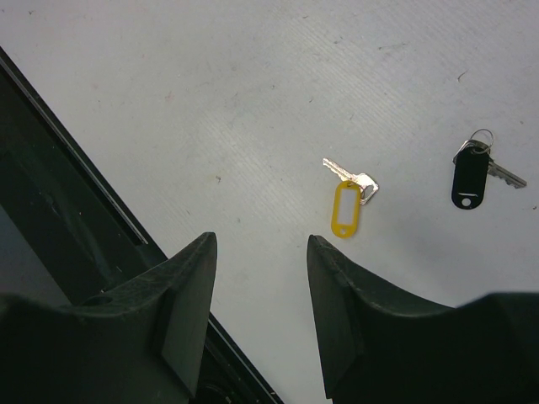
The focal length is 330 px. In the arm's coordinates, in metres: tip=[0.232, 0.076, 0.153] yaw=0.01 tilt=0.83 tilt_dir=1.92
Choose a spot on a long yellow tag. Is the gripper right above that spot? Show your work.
Long yellow tag: at (345, 218)
Spot straight below the gripper: (323, 206)
Error right in the picture ≈ 0.021 m
Error up in the picture ≈ -0.008 m
Picture right, in the arm's axes = (cos(yaw), sin(yaw)) = (cos(0.01), sin(0.01)) = (1.000, 0.010)
Picture up, in the arm's axes = (-sin(yaw), cos(yaw)) = (-0.010, 1.000)
Move = error right × picture right + error up × picture up = 0.021 × (1.000, 0.010) + (-0.008) × (-0.010, 1.000) = (0.021, -0.008) m
New position = tip + move = (0.232, 0.076) + (0.021, -0.008) = (0.253, 0.068) m
Distance to move = √(0.021² + (-0.008)²) = 0.022 m
Lined up (within 0.02 m)? 0.022 ≥ 0.02, so no
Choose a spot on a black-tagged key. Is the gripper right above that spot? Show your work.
Black-tagged key: at (472, 160)
Spot straight below the gripper: (323, 206)
Error right in the picture ≈ 0.114 m
Error up in the picture ≈ 0.040 m
Picture right, in the arm's axes = (cos(yaw), sin(yaw)) = (cos(0.01), sin(0.01)) = (1.000, 0.010)
Picture up, in the arm's axes = (-sin(yaw), cos(yaw)) = (-0.010, 1.000)
Move = error right × picture right + error up × picture up = 0.114 × (1.000, 0.010) + 0.040 × (-0.010, 1.000) = (0.114, 0.041) m
New position = tip + move = (0.232, 0.076) + (0.114, 0.041) = (0.346, 0.117) m
Distance to move = √(0.114² + 0.041²) = 0.121 m
Lined up (within 0.02 m)? 0.121 ≥ 0.02, so no
